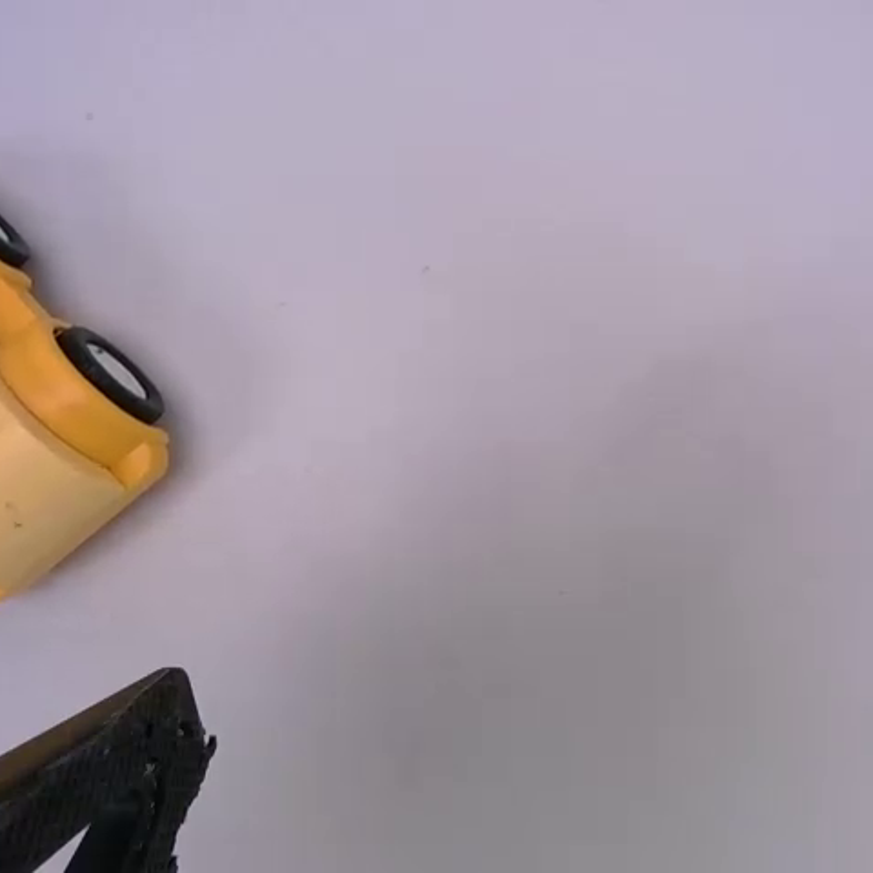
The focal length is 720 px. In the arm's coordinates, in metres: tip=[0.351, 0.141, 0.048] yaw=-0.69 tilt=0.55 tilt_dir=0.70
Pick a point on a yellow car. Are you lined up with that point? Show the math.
Yellow car: pixel (60, 441)
Where the gripper would land: (511, 612)
Offset right in the picture ≈ -0.091 m
Offset up in the picture ≈ 0.040 m
Picture right, in the arm's axes = (cos(yaw), sin(yaw)) = (cos(-0.69), sin(-0.69)) = (0.771, -0.637)
Picture up, in the arm's axes = (-sin(yaw), cos(yaw)) = (0.637, 0.771)
Move = offset right × picture right + offset up × picture up = -0.091 × (0.771, -0.637) + 0.040 × (0.637, 0.771) = (-0.045, 0.089) m
Goal = tip + move = (0.351, 0.141) + (-0.045, 0.089) = (0.306, 0.230) m
Distance to move = √((-0.045)² + 0.089²) = 0.100 m
Lined up (within 0.02 m)? 0.100 ≥ 0.02, so no
